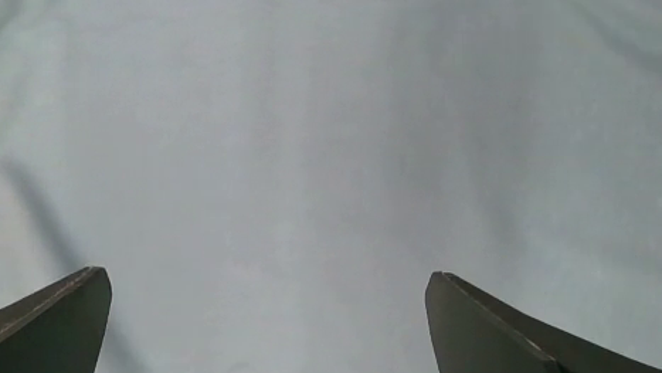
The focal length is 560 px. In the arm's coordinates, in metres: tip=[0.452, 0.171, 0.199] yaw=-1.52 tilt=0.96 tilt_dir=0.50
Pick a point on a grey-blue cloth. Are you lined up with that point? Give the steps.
Grey-blue cloth: at (279, 95)
Where the gripper would land if lowered straight down: (440, 236)
Offset right in the picture ≈ -0.099 m
Offset up in the picture ≈ 0.082 m
Picture right, in the arm's axes = (cos(yaw), sin(yaw)) = (cos(-1.52), sin(-1.52)) = (0.051, -0.999)
Picture up, in the arm's axes = (-sin(yaw), cos(yaw)) = (0.999, 0.051)
Move = offset right × picture right + offset up × picture up = -0.099 × (0.051, -0.999) + 0.082 × (0.999, 0.051) = (0.077, 0.103) m
Goal = tip + move = (0.452, 0.171) + (0.077, 0.103) = (0.529, 0.274) m
Length of the move = √(0.077² + 0.103²) = 0.129 m
Lined up (within 0.02 m)? 0.129 ≥ 0.02, so no
